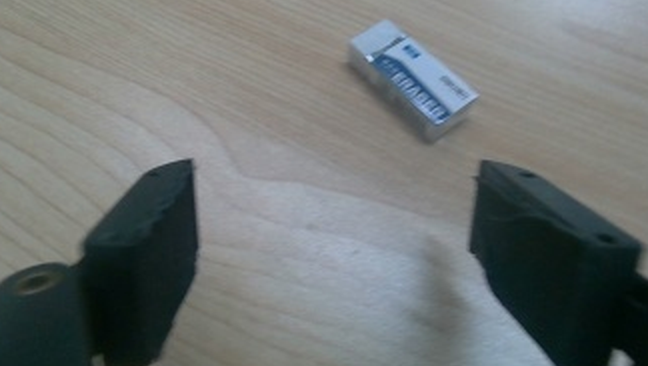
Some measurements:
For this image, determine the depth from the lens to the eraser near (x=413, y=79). Approx. 0.138 m
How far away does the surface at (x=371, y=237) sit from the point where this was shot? Approx. 0.127 m
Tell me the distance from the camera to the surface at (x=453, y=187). Approx. 0.134 m
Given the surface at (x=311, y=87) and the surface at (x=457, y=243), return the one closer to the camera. The surface at (x=457, y=243)
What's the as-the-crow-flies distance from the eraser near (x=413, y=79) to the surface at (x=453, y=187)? Approx. 0.036 m
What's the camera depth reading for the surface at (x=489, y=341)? Approx. 0.116 m
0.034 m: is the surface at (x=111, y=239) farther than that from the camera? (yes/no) Yes
